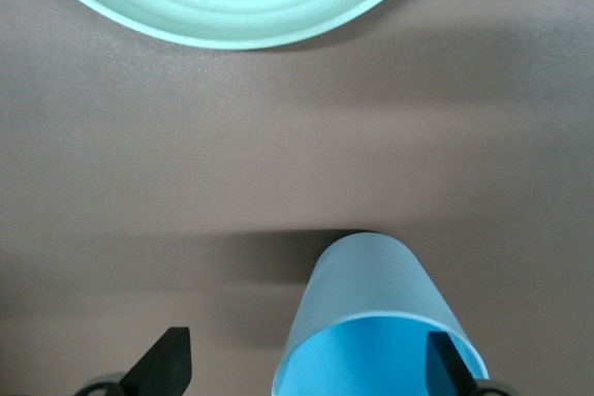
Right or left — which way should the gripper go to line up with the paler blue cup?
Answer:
Right.
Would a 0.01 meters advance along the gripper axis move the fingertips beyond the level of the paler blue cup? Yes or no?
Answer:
No.
